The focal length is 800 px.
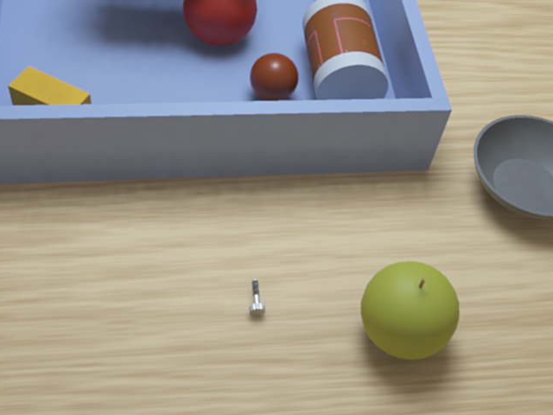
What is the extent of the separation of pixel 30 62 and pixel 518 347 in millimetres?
475

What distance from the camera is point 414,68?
671mm

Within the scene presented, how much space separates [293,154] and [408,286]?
16.2 centimetres

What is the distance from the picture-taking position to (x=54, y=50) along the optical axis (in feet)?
2.370

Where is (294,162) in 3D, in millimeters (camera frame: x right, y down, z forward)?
(14, -37, 654)

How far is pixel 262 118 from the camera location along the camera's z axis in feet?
1.993

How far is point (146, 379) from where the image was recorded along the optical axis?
0.549 metres

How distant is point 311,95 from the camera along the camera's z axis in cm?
72.0

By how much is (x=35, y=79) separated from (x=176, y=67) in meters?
0.129

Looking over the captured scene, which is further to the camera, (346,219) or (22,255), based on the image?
(346,219)

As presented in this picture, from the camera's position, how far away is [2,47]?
2.358ft

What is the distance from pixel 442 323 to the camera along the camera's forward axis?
53.6cm

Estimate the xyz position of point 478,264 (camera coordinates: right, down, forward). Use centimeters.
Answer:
(15.9, 4.5, 63.1)

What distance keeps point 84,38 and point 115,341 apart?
12.17 inches

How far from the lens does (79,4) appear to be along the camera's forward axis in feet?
2.498
